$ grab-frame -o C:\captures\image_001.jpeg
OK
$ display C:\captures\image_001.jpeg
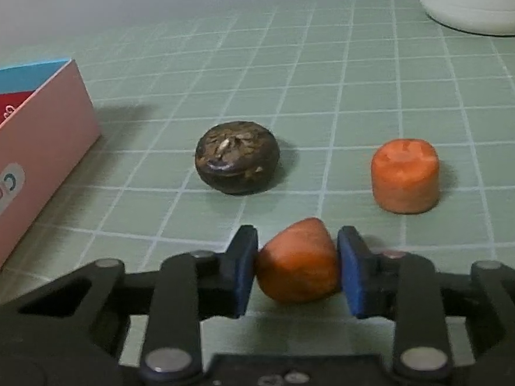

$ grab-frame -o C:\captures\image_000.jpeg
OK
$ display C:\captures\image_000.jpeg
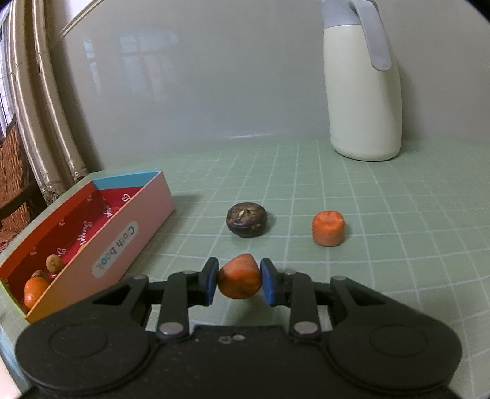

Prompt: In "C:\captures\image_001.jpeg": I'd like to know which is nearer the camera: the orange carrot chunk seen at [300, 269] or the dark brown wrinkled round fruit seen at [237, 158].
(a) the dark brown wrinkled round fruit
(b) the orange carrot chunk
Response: (b)

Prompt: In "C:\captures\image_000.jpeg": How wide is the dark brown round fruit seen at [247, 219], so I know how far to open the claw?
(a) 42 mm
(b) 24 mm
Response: (a)

